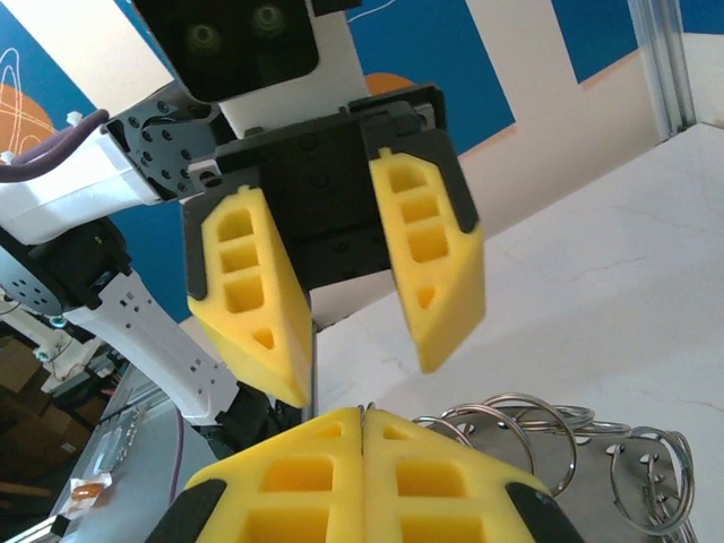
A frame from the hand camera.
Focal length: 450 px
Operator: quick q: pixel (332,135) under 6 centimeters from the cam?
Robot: no
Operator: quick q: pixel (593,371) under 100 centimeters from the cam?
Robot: yes
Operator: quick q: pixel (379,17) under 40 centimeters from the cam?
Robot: no
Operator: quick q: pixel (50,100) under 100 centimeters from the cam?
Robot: yes
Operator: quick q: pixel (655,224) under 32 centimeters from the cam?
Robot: no
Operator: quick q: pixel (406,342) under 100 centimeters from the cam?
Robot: yes
